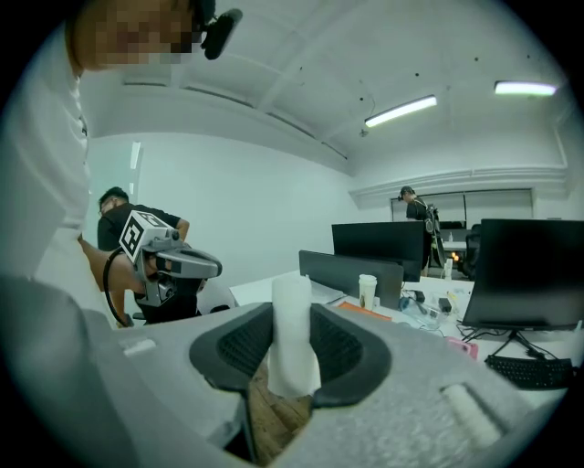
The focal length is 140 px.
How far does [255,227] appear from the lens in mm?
1881

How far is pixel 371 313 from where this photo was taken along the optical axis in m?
0.53

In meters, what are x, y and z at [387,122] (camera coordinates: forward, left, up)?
(2.178, -2.048, 2.445)

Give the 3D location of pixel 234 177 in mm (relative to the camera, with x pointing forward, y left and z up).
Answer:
(1714, 799, 757)

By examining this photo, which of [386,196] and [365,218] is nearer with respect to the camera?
[386,196]

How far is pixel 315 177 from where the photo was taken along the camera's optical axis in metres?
2.66

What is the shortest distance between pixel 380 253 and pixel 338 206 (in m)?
2.46

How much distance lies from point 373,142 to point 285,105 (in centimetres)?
248.0

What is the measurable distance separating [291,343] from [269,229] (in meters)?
1.96

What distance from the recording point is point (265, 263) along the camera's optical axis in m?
1.95

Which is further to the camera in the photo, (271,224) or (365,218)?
(365,218)

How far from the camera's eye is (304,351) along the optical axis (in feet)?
0.31

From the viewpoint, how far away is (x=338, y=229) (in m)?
1.02

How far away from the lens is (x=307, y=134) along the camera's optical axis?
273.8 centimetres

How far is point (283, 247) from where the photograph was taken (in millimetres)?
2140

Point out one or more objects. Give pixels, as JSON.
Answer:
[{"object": "box", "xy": [365, 311]}]

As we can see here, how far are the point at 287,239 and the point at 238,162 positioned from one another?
137.8 centimetres

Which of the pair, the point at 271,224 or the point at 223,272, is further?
the point at 271,224
